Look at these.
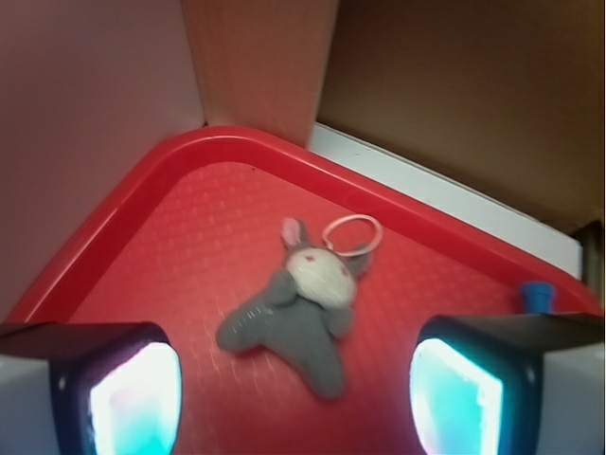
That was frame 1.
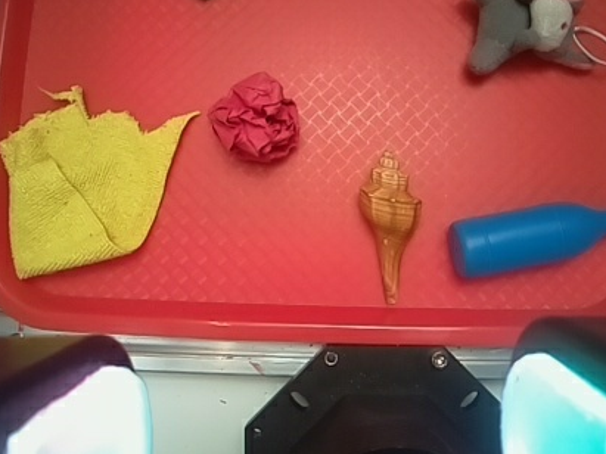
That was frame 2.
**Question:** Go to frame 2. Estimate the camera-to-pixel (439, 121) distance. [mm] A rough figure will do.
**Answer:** Approx. 289 mm

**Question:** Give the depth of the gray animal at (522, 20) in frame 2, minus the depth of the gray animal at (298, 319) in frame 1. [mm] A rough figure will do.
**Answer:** 126 mm

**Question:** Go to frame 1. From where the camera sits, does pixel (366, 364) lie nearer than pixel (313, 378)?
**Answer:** No

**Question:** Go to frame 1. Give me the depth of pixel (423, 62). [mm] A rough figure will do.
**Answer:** Approx. 168 mm

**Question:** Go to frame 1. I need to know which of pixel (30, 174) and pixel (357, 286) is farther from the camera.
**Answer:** Pixel (357, 286)

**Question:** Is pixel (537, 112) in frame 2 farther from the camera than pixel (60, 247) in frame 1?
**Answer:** Yes

